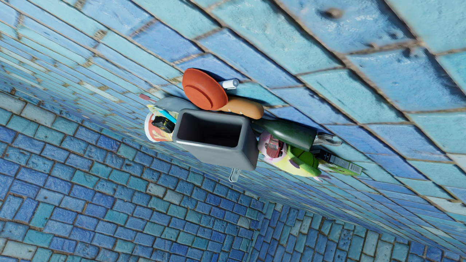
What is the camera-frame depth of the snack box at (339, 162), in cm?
101.9
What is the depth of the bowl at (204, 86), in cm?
76.3
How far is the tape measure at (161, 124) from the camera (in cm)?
105.6
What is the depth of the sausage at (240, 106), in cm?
80.8
